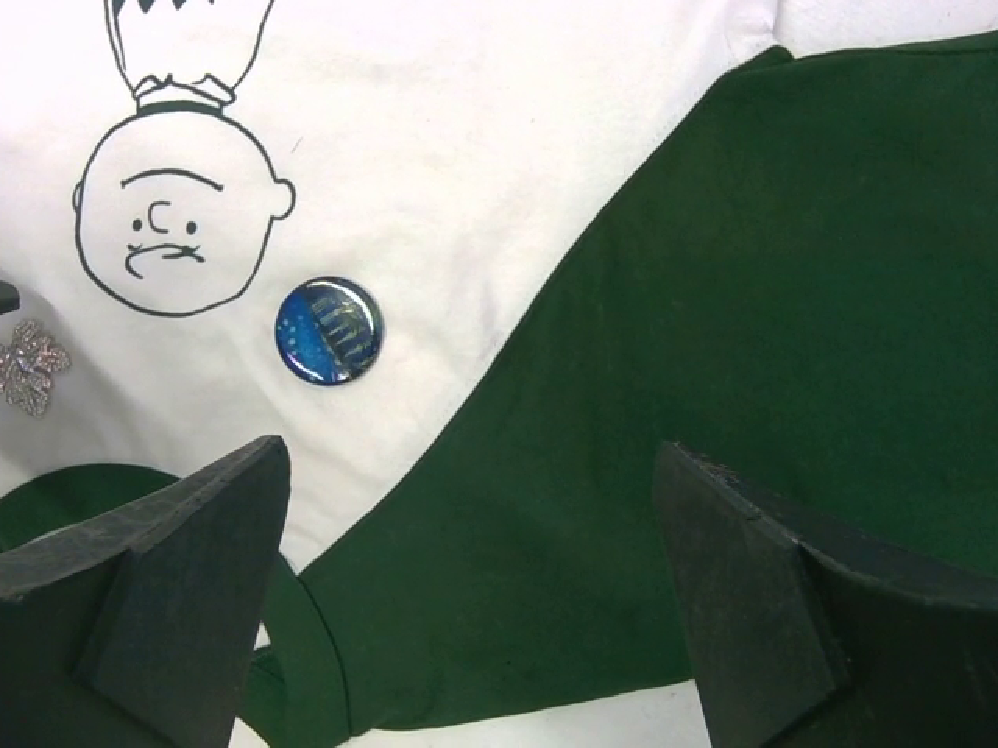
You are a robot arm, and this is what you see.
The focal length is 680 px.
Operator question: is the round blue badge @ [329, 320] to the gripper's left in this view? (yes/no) Yes
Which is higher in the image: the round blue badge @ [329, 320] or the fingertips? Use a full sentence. The round blue badge @ [329, 320] is higher in the image.
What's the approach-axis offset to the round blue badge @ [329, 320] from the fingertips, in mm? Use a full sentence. Along the gripper's pointing direction, the round blue badge @ [329, 320] lies ahead of the fingertips by 108 mm.
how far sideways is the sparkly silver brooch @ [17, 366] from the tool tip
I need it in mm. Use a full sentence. The left/right gap between the gripper fingers and the sparkly silver brooch @ [17, 366] measures 205 mm left.
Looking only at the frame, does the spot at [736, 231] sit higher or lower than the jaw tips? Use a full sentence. In the frame, the spot at [736, 231] appears higher than the jaw tips.
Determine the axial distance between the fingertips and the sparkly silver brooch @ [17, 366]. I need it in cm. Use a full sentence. The remaining forward travel before the fingers are even with the sparkly silver brooch @ [17, 366] is 11.3 cm.
